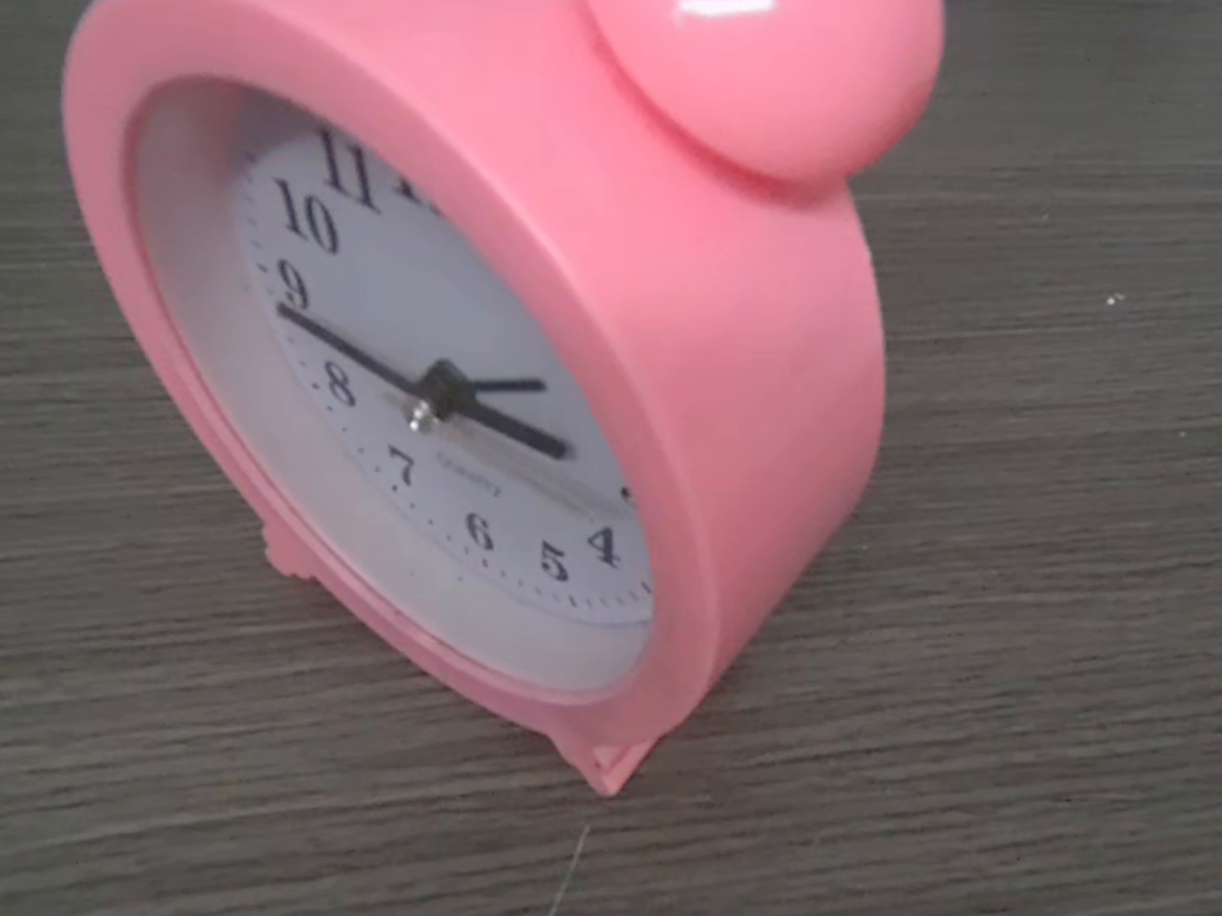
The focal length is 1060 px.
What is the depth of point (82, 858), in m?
0.157
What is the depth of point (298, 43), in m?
0.094
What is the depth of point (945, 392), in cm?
24.0
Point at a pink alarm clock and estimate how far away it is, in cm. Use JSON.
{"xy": [480, 126], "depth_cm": 9.0}
